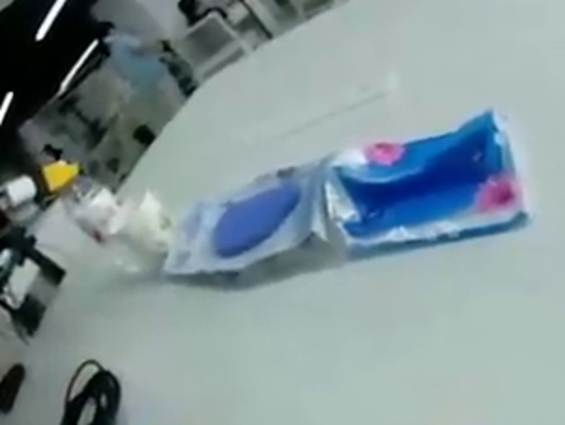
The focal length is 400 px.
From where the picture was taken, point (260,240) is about 34.0 centimetres away.
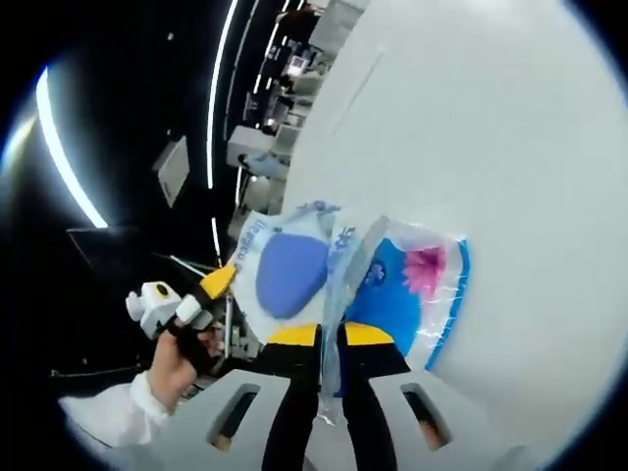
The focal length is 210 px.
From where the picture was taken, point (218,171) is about 495.9 centimetres away.
